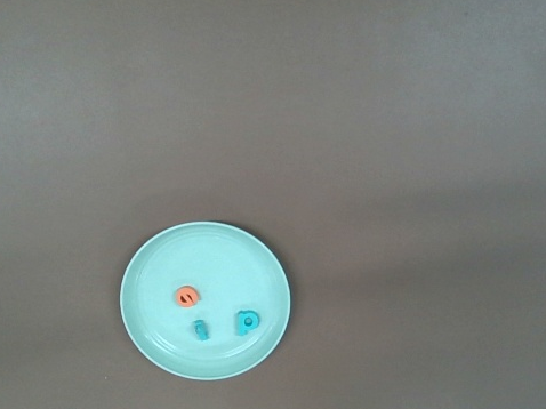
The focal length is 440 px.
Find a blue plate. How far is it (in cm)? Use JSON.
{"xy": [215, 338], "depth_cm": 55.1}
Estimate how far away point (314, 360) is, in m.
0.56
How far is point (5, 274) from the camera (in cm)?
53.1
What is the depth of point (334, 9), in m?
0.45
